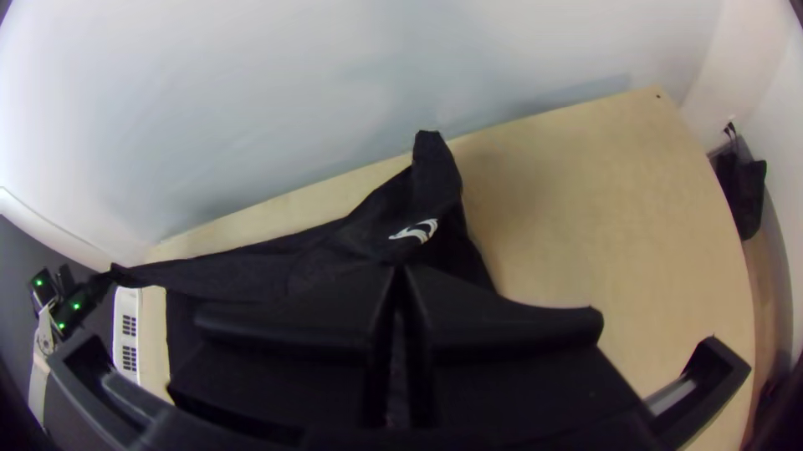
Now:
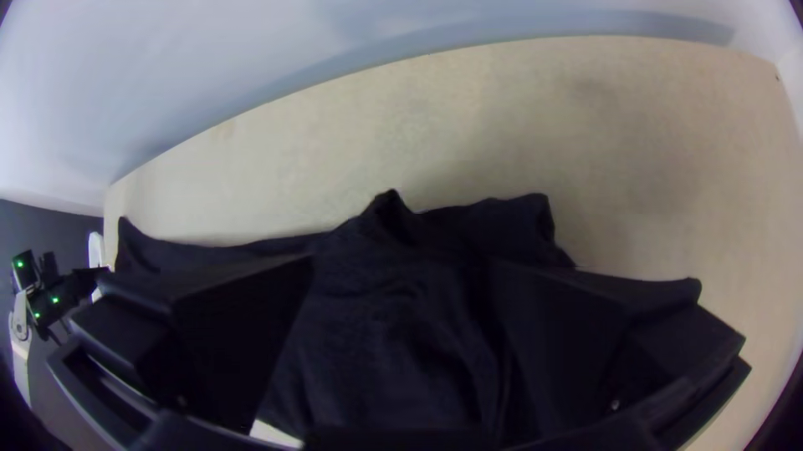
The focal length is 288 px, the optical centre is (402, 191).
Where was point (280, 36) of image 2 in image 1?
[322, 144]
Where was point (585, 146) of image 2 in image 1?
[484, 187]
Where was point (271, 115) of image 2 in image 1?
[316, 191]
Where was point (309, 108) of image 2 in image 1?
[341, 186]
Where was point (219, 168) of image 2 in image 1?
[280, 223]
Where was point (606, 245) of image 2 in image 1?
[501, 233]
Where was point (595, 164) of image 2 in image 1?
[490, 195]
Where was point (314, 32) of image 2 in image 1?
[341, 142]
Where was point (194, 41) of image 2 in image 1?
[270, 142]
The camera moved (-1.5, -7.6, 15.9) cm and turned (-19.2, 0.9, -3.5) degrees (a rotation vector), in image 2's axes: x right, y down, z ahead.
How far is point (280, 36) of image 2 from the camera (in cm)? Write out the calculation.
Same point in image 1: (322, 144)
Lens distortion: too large to triangulate
Depth ≈ 18.7 cm
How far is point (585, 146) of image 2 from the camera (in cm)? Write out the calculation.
Same point in image 1: (484, 187)
Lens distortion: too large to triangulate
Depth ≈ 14.0 cm
